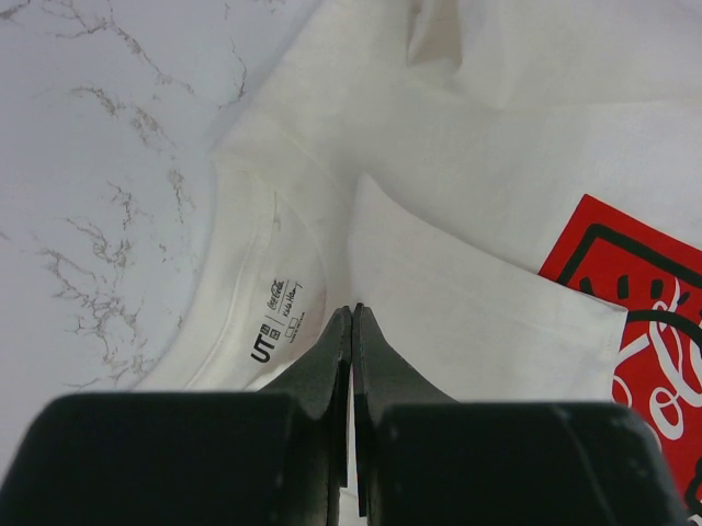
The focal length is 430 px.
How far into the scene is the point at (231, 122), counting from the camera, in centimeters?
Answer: 20.0 centimeters
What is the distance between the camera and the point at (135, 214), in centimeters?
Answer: 20.8 centimeters
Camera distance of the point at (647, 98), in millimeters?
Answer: 207 millimeters
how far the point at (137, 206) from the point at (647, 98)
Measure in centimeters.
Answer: 25.4 centimeters
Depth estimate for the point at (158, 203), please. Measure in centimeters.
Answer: 20.7 centimeters
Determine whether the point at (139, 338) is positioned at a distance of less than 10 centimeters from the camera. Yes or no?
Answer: No
